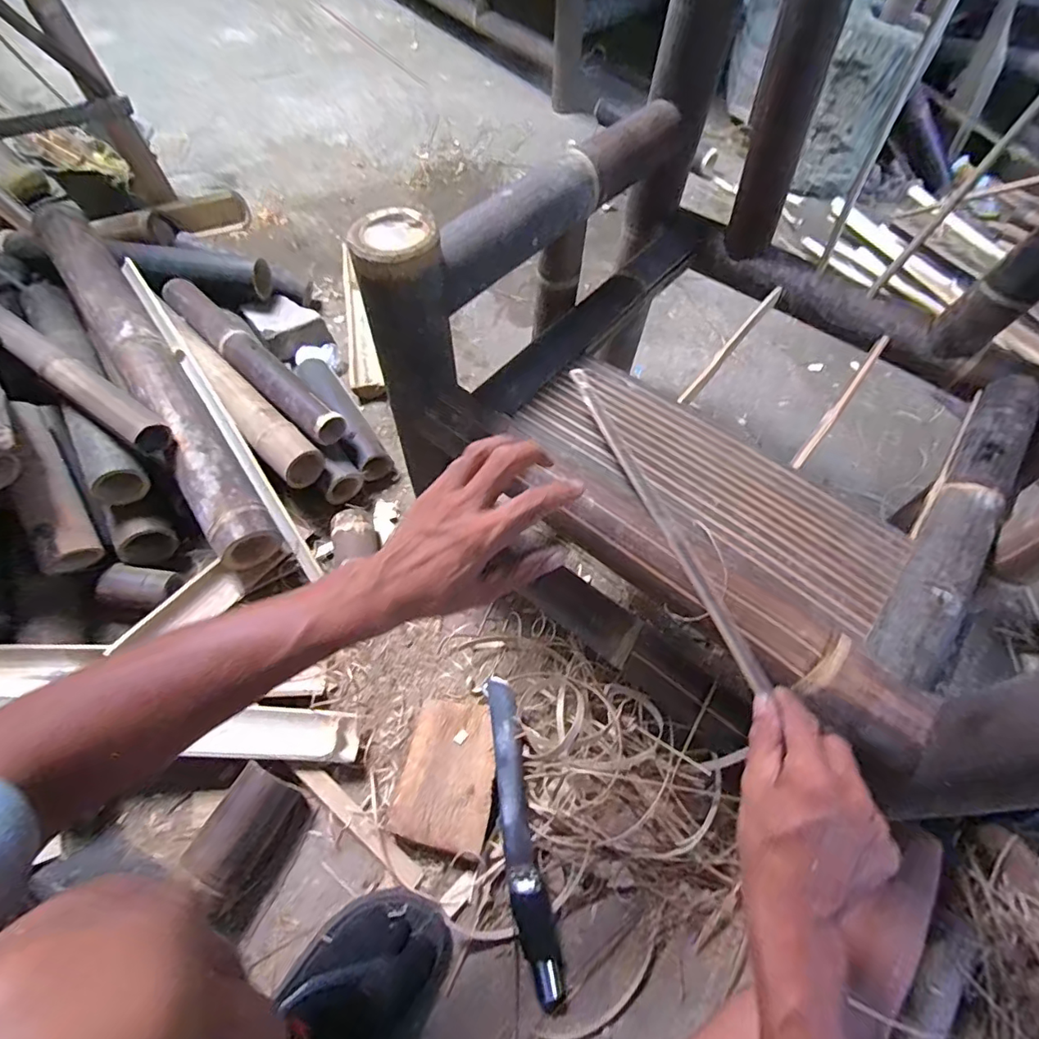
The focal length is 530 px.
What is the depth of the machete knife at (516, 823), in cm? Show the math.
Edge pixels: (489, 678), (550, 1013)
Real size parallel to the image plane ≈ 40.6 cm
Size in pixels = √((550 - 489)² + (1013 - 678)²) = 341 px
Depth = focal length × real size / size in pixels = 530 × 40.6 / 341 = 63.1 cm
